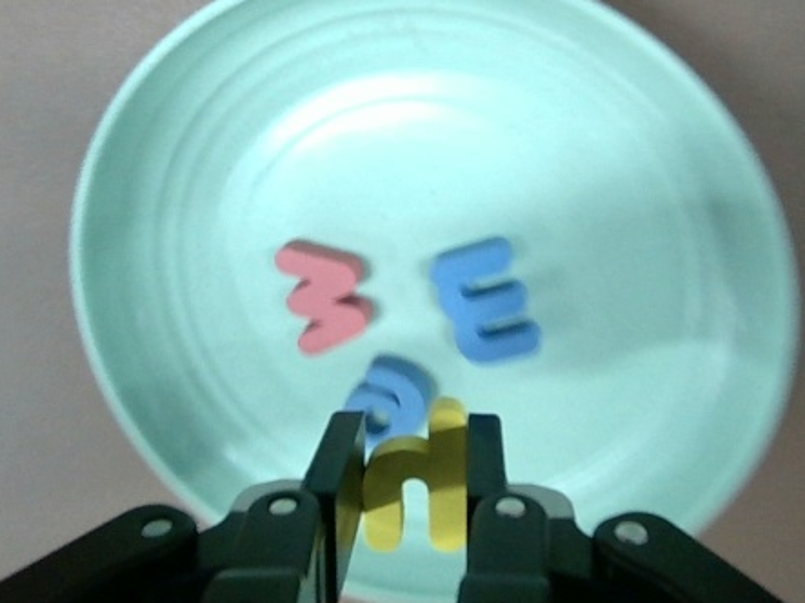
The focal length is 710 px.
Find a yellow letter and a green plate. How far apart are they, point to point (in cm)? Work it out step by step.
Yellow letter: at (435, 460), depth: about 14.4 cm
Green plate: at (393, 109), depth: about 19.6 cm
Gap in the image plane: about 8.0 cm
Depth gap = 19.6 - 14.4 = 5.2 cm
Total distance = sqrt(gap in the image plane^2 + depth gap^2) = sqrt(8.0^2 + 5.2^2) = 9.5 cm
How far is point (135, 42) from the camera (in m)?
0.207
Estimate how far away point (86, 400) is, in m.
0.253
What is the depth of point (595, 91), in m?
0.180
